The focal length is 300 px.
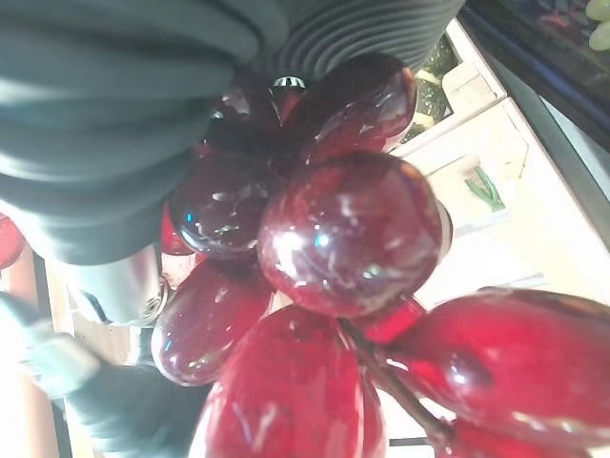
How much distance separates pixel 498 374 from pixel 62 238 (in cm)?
9.4

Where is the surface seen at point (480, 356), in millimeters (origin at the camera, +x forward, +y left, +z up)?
(64, -40, -24)

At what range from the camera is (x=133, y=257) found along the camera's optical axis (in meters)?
0.075

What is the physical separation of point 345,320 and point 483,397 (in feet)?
0.103

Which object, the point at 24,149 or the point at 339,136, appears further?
the point at 339,136

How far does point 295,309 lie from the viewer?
7.5 centimetres

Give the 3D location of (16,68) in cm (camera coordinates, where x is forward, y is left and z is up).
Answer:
(4.1, 3.7, 2.3)

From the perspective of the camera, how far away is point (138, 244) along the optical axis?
74 millimetres

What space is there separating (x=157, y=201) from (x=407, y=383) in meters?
0.072

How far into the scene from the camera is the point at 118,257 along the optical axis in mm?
73

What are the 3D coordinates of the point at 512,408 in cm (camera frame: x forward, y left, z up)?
(5.9, -4.4, -3.3)

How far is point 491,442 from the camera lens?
0.063 m

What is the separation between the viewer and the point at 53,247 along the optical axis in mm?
65

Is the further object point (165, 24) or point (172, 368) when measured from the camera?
point (172, 368)

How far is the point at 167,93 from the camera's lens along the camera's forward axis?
2.08 inches

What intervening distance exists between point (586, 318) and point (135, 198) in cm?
9.7

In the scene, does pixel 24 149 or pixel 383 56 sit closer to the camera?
pixel 24 149

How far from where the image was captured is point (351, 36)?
0.068 meters

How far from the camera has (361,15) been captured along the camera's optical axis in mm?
63

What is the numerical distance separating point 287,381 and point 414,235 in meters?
0.041
